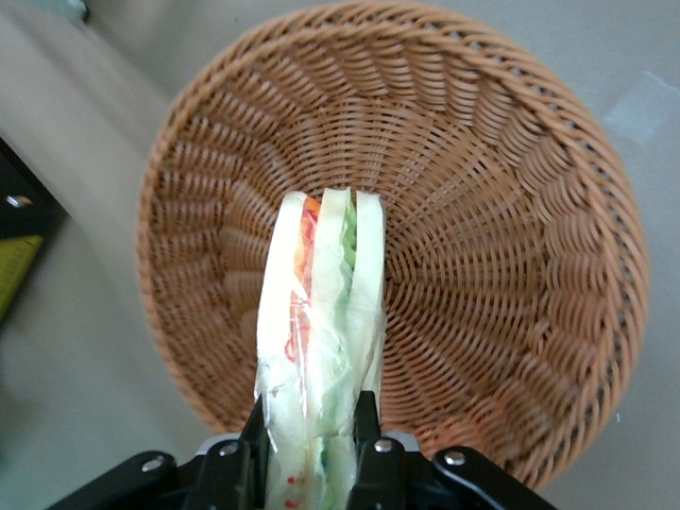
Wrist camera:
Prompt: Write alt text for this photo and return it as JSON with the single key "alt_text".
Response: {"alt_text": "A black gripper holds a sandwich in clear wrapping above a round brown woven basket on a pale grey surface."}

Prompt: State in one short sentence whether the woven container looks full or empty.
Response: The woven basket looks empty, with the sandwich held above it.

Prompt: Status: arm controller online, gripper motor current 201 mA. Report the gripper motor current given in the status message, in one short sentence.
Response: The gripper motor current is 201 mA.

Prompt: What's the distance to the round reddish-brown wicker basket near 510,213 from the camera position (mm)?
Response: 233 millimetres

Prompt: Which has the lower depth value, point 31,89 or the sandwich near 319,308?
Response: The sandwich near 319,308

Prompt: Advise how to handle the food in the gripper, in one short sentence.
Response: Grip it gently, because the soft bread and its filling are easily squashed.

